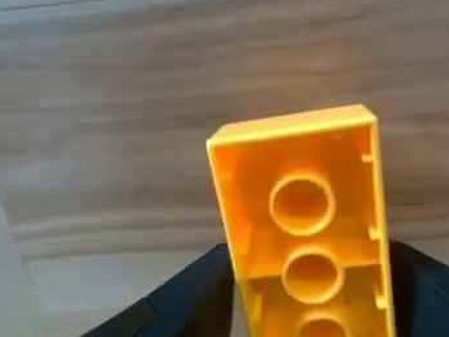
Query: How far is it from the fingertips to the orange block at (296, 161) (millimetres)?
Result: The distance from the fingertips to the orange block at (296, 161) is 32 mm.
